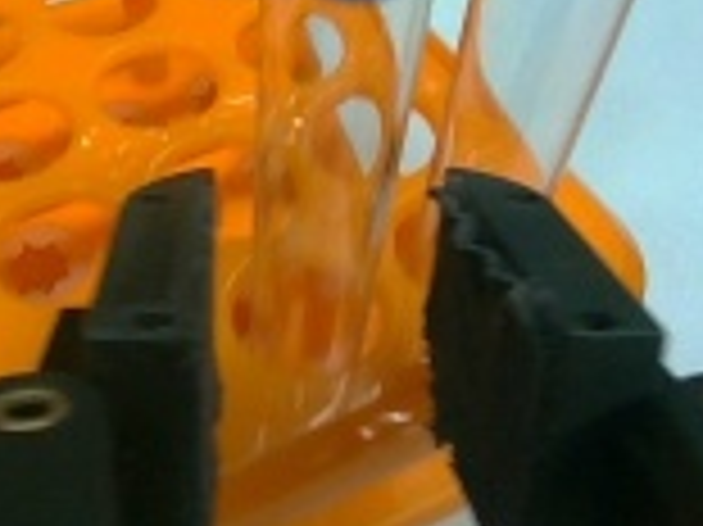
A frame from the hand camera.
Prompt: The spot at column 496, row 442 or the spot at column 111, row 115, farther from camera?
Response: The spot at column 111, row 115.

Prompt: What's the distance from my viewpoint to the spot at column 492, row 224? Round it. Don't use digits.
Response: Eight centimetres.

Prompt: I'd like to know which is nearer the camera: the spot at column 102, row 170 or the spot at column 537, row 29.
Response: The spot at column 537, row 29.

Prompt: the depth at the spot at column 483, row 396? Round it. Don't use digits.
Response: Eight centimetres.

